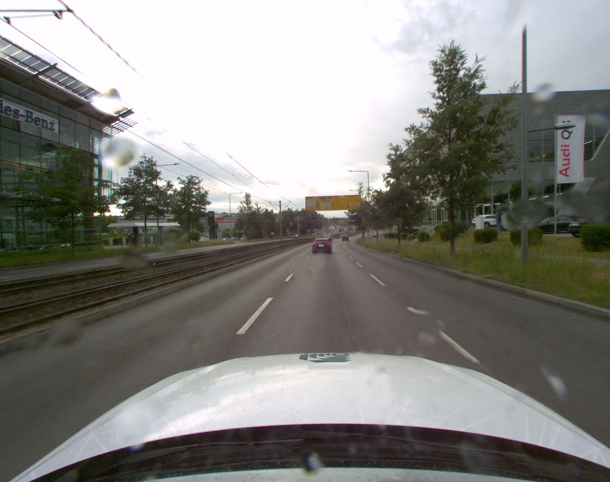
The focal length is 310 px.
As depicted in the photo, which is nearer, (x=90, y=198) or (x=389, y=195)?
(x=389, y=195)

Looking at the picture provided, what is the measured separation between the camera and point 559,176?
58.6ft

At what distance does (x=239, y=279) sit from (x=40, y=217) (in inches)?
979

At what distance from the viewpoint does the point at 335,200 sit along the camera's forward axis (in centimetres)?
5567

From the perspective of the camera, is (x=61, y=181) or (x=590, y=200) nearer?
(x=61, y=181)

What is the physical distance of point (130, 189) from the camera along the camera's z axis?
120 ft

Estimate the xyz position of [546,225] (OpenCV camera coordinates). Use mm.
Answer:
(20022, -1241, 24582)

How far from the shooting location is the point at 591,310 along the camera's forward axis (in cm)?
566

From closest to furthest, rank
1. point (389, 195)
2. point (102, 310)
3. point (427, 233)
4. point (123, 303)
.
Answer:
point (102, 310), point (123, 303), point (389, 195), point (427, 233)

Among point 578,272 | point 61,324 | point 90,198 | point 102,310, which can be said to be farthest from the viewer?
point 90,198

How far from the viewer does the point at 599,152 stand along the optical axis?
140 feet

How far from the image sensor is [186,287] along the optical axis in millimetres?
9725

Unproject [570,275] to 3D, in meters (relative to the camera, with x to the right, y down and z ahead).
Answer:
(7.05, 0.92, 7.84)

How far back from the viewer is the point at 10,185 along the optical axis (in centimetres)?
2590

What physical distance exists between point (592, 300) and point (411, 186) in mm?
11173

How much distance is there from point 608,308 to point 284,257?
19.0m

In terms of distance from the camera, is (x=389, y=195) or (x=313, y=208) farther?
(x=313, y=208)

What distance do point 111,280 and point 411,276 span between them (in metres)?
11.4

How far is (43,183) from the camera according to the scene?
2626 centimetres

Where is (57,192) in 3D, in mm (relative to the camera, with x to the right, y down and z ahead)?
(-19805, -3853, 25837)

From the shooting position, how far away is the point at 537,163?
43.4m

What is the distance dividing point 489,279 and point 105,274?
1442 centimetres

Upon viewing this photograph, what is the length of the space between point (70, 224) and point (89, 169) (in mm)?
5038
